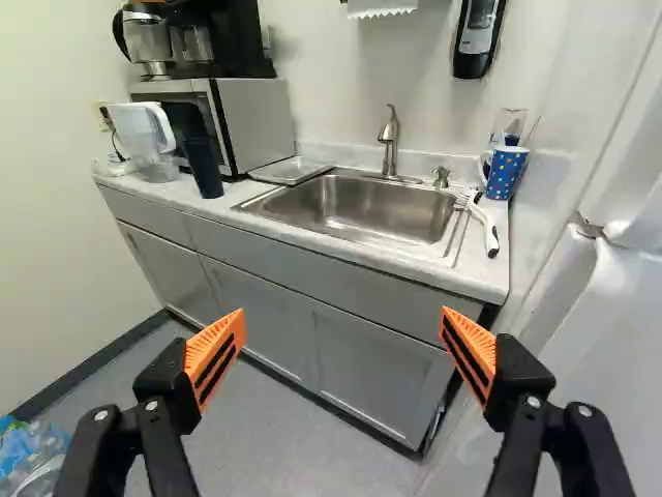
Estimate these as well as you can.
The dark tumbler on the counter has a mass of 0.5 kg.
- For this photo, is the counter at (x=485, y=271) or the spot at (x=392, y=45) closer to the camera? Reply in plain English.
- Closer: the counter at (x=485, y=271)
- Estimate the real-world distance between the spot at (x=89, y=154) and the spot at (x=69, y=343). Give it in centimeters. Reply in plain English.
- Roughly 84.5 cm in a straight line.
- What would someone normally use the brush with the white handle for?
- Scrubbing dishes
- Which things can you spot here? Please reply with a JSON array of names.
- ["sink", "faucet", "countertop", "cabinets", "microwave", "coffee maker", "water pitcher", "dark tumbler", "tray", "polka dot mug", "scrub brush", "soap pump", "wall dispenser", "paper towel", "plastic bottles", "gripper fingers"]
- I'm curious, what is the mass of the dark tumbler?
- 0.5 kg
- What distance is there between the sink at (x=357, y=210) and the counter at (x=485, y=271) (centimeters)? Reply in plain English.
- They're about 59.0 cm apart.
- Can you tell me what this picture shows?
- Two orange-tipped gripper fingers reach toward a small kitchenette with a metal sink, grey cabinets and a few appliances and cups on the counter.
